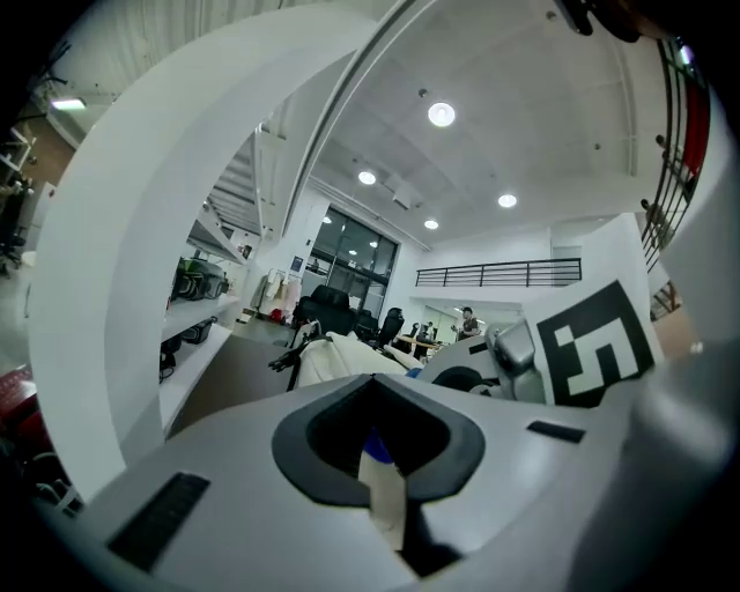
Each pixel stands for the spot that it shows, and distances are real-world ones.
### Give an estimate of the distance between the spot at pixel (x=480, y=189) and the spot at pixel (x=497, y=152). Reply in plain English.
approx 4.6 feet

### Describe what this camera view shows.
A fisheye view over a grey gripper body into a white, high-ceilinged workspace with shelves, black office chairs, a person in the background and a railed upper level.

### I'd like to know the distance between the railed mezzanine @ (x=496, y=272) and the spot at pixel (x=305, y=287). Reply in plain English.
They're about 20.7 feet apart.

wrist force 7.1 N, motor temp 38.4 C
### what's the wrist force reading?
The wrist force reads 7.1 N.

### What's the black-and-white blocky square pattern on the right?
It's a fiducial marker, like an ArUco tag.

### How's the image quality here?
Strong fisheye distortion, dark corners, a bit soft.

